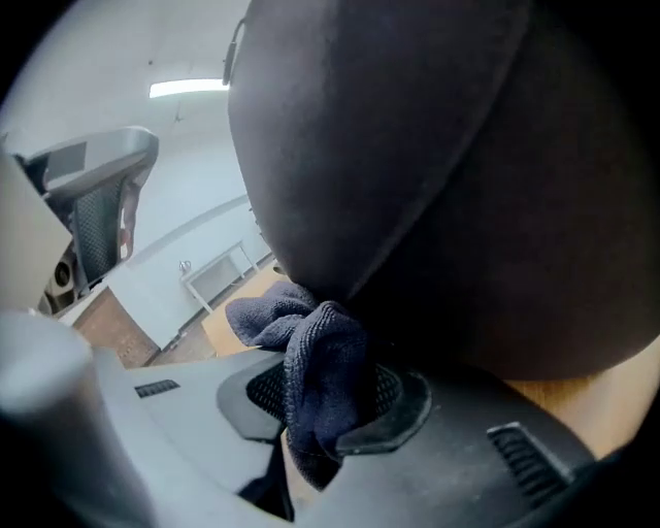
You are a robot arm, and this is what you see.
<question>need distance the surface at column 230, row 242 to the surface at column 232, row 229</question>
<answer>0.28 m.</answer>
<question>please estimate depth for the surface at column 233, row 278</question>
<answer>2.92 m.</answer>
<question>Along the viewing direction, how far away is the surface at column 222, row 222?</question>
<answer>2.66 m.</answer>
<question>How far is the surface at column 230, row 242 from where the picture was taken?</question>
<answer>2.83 m.</answer>
